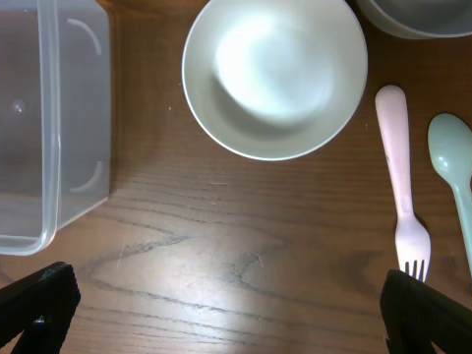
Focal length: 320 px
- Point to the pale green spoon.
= [465, 198]
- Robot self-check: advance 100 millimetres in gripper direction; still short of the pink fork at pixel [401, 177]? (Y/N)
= Y
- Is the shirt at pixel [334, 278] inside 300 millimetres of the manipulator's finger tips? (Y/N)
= Not in this picture
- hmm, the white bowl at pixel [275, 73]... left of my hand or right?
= right
